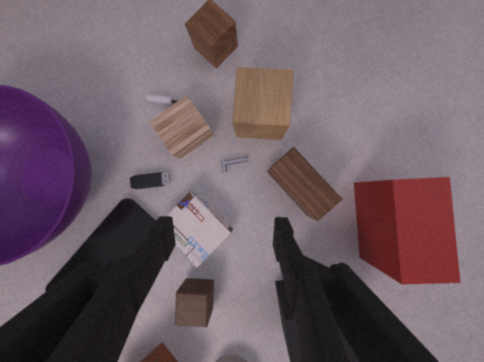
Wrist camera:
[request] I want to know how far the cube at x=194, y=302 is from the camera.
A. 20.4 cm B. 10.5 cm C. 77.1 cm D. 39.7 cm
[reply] A
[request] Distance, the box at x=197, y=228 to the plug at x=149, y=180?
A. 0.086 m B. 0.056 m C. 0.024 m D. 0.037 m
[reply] A
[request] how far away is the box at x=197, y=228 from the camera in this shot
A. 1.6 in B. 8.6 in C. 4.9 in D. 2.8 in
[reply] B
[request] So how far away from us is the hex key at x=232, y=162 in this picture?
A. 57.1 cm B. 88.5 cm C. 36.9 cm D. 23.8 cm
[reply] D
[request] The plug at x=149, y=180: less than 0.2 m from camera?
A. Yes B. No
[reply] B
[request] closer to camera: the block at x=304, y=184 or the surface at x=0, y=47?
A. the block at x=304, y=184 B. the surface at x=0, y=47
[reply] A
